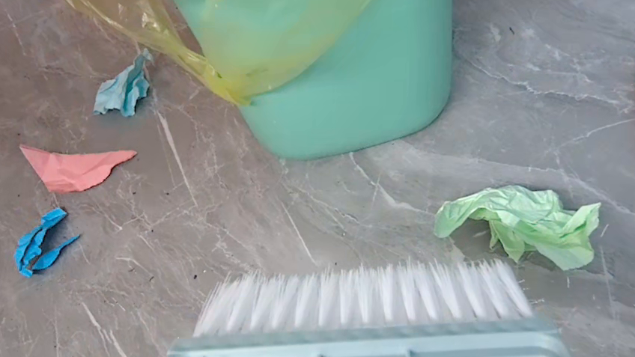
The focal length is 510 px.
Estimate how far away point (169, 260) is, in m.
0.42
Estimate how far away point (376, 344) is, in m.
0.12
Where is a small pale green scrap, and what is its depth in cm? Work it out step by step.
Pixel: (525, 214)
Endpoints: (438, 211), (590, 234)
Size in the image = sqrt((590 - 438)^2 + (234 - 211)^2) = 154 px
Physical size: about 9.8 cm
Distance = focal length * physical size / size in the image = 510 * 9.8 / 154 = 32.5 cm
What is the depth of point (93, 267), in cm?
42.7
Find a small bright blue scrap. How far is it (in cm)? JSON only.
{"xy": [30, 258], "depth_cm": 43.3}
